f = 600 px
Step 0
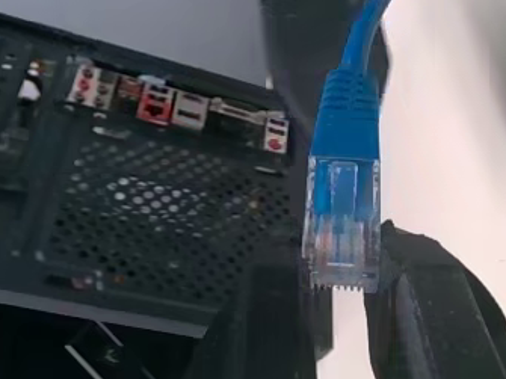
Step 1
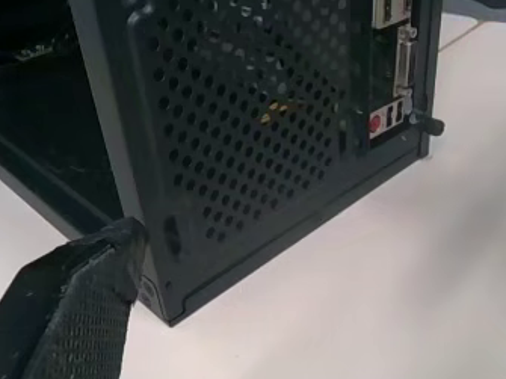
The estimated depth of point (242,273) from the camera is twenty-eight centimetres.
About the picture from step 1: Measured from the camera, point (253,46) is twenty-three centimetres away.
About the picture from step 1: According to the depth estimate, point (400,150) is thirty-three centimetres from the camera.
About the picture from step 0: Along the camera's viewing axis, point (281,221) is thirty-seven centimetres out.
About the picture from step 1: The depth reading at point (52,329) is seven centimetres.
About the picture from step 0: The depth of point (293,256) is eight centimetres.
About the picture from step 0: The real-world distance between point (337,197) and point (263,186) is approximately thirty centimetres.
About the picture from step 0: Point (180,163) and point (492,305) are thirty-one centimetres apart.
